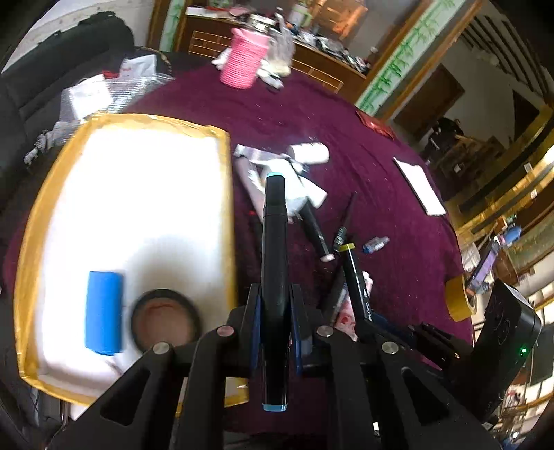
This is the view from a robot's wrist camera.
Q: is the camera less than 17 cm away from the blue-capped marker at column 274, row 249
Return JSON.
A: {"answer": true}
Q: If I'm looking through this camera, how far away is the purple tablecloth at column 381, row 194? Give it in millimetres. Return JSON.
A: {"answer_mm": 397}
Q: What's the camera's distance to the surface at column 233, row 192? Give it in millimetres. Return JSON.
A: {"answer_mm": 250}
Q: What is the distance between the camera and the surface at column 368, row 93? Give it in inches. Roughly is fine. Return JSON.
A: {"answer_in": 44}
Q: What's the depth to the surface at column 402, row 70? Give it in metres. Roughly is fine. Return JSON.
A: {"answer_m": 0.90}
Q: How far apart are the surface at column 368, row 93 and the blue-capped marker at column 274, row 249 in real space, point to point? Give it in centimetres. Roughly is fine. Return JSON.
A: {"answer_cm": 152}
